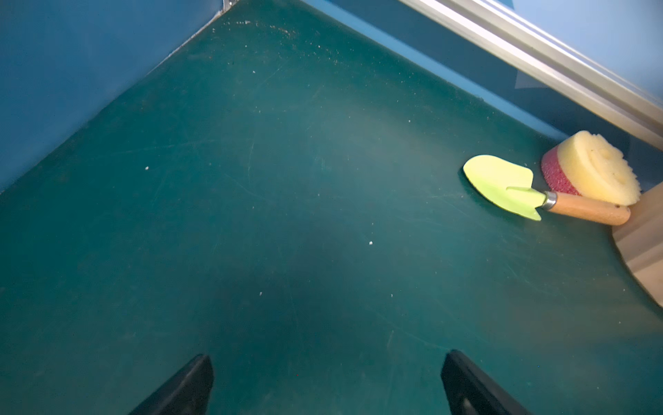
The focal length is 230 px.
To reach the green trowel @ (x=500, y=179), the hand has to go right.
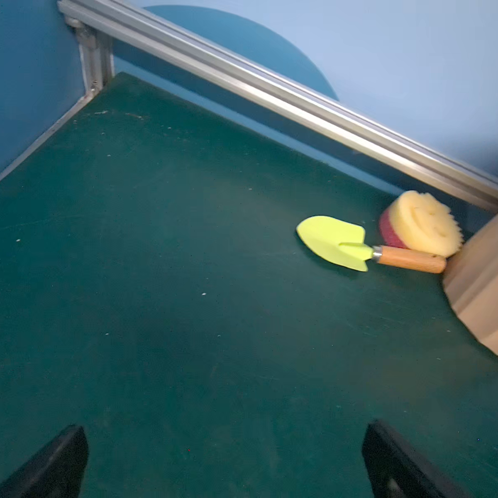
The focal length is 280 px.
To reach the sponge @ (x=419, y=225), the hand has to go right.
